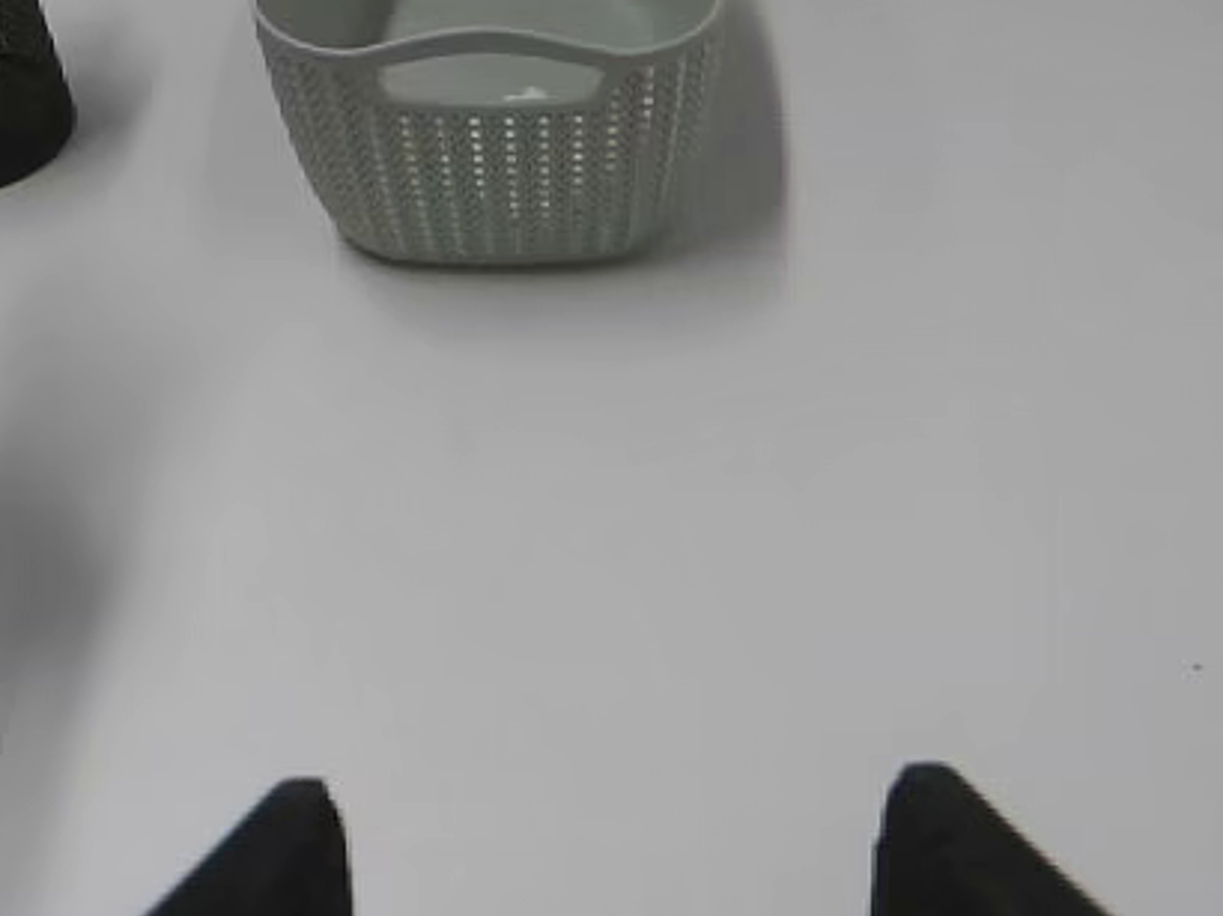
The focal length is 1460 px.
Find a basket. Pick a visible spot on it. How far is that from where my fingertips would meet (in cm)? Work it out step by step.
Where the fingertips would meet: pixel (621, 888), depth ≈ 12.1 cm
Basket: pixel (413, 99), depth ≈ 42.9 cm
Ahead = object depth - fingertip depth = 42.9 - 12.1 = 30.8 cm
Right of the fingertips ≈ -6.4 cm
Down from the fingertips ≈ -16.6 cm
Straight-line distance = √(ahead² + right² + down²) = √(30.8² + (-6.4)² + (-16.6)²) = 35.6 cm
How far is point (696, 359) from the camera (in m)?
0.46
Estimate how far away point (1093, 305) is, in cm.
47.8
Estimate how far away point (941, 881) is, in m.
0.10
